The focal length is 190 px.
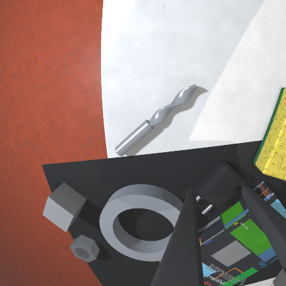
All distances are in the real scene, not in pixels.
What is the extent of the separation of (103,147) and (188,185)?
2.394ft

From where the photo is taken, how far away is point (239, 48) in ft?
0.501

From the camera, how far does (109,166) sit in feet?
0.700

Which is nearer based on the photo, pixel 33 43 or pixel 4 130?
pixel 33 43

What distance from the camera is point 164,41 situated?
0.166 m

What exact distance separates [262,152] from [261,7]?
0.162 m

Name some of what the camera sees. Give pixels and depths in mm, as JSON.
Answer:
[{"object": "book", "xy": [237, 243], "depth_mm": 183}, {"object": "block", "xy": [64, 206], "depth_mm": 201}, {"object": "nut", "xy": [86, 245], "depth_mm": 241}]

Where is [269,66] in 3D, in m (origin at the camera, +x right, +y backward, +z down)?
(0.128, -0.150, -0.081)

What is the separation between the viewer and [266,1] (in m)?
0.129

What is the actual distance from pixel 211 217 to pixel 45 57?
1.016 metres

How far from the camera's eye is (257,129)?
17.1 centimetres

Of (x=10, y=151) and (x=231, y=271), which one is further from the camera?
(x=10, y=151)

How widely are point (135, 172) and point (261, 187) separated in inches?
5.82

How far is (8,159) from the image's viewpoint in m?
1.061

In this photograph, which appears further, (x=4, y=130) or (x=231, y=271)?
(x=4, y=130)

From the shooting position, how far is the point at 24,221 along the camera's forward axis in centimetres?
121.4

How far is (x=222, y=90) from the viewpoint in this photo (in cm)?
16.8

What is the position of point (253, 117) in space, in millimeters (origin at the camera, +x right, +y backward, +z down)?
(114, -168, -27)
